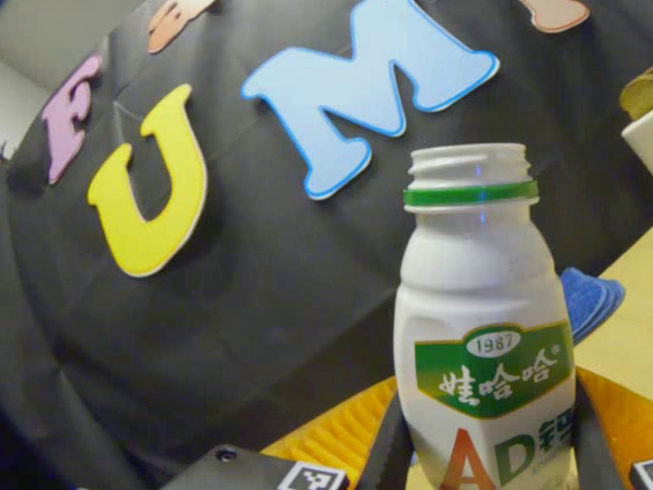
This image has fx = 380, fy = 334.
Could you work out the distance between point column 614, row 146 and point column 219, row 251? Answer in centimeters. 64.7 centimetres
How far would I have to move to get from point column 622, row 245 to point column 639, row 299 in a straight line? Answer in centimeters. 18.1 centimetres
Which is farther from the spot the photo was taken from, point column 622, row 245 or point column 219, row 251? point column 219, row 251
